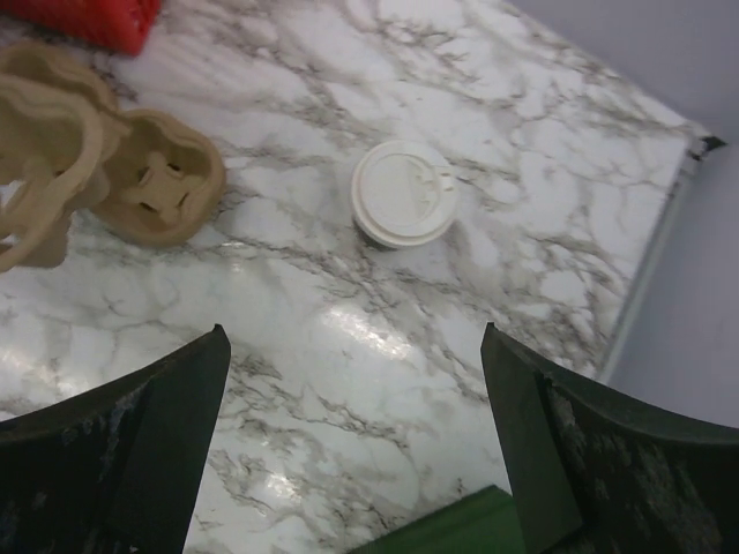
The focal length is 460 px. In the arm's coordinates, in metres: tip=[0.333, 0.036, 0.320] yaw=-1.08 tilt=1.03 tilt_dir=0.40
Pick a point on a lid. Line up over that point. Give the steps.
Lid: pixel (404, 189)
Spot straight below the gripper: (316, 346)
Error right in the picture ≈ 0.064 m
Error up in the picture ≈ 0.121 m
Picture right, in the arm's axes = (cos(yaw), sin(yaw)) = (cos(-1.08), sin(-1.08)) = (0.471, -0.882)
Picture up, in the arm's axes = (-sin(yaw), cos(yaw)) = (0.882, 0.471)
Move = error right · picture right + error up · picture up = 0.064 · (0.471, -0.882) + 0.121 · (0.882, 0.471) = (0.137, 0.001) m
Goal = tip + move = (0.333, 0.036) + (0.137, 0.001) = (0.470, 0.037) m
Length of the move = √(0.137² + 0.001²) = 0.137 m
Lined up before the move (within 0.02 m)? 0.137 ≥ 0.02, so no
